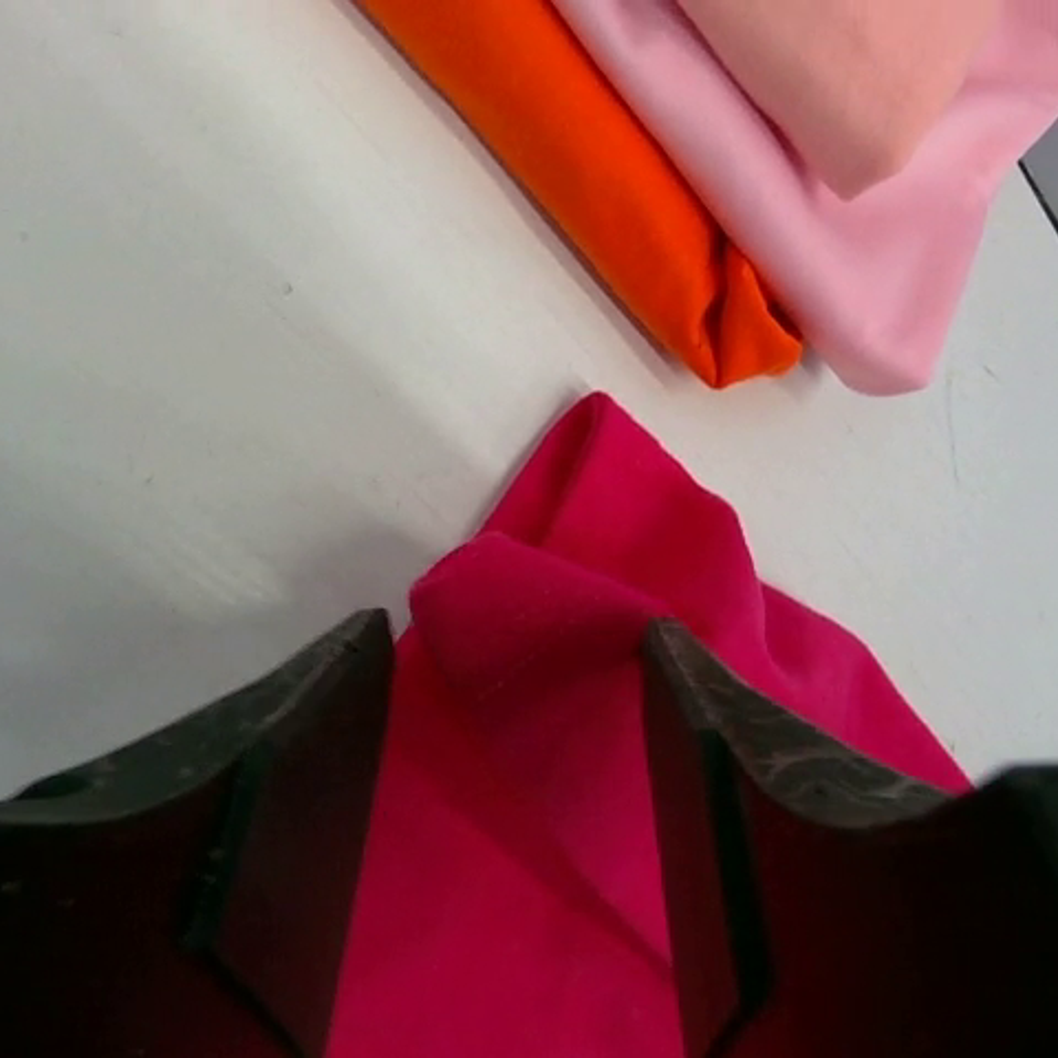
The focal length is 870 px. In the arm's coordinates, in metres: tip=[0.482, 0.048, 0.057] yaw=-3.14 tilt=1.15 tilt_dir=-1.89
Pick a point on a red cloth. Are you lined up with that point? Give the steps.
Red cloth: pixel (508, 935)
Spot straight below the gripper: (470, 637)
Error right in the picture ≈ 0.020 m
Error up in the picture ≈ -0.061 m
Picture right, in the arm's axes = (cos(yaw), sin(yaw)) = (cos(-3.14), sin(-3.14)) = (-1.000, -0.002)
Picture up, in the arm's axes = (-sin(yaw), cos(yaw)) = (0.002, -1.000)
Move = error right × picture right + error up × picture up = 0.020 × (-1.000, -0.002) + (-0.061) × (0.002, -1.000) = (-0.020, 0.061) m
Target = tip + move = (0.482, 0.048) + (-0.020, 0.061) = (0.462, 0.109) m
Length of the move = √((-0.020)² + 0.061²) = 0.064 m
Lined up (within 0.02 m)? 0.064 ≥ 0.02, so no
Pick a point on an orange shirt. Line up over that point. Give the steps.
Orange shirt: pixel (503, 60)
Spot straight below the gripper: (470, 637)
Error right in the picture ≈ 0.001 m
Error up in the picture ≈ 0.116 m
Picture right, in the arm's axes = (cos(yaw), sin(yaw)) = (cos(-3.14), sin(-3.14)) = (-1.000, -0.002)
Picture up, in the arm's axes = (-sin(yaw), cos(yaw)) = (0.002, -1.000)
Move = error right × picture right + error up × picture up = 0.001 × (-1.000, -0.002) + 0.116 × (0.002, -1.000) = (-0.001, -0.116) m
Target = tip + move = (0.482, 0.048) + (-0.001, -0.116) = (0.481, -0.068) m
Length of the move = √((-0.001)² + (-0.116)²) = 0.116 m
Lined up before the move (within 0.02 m)? 0.116 ≥ 0.02, so no
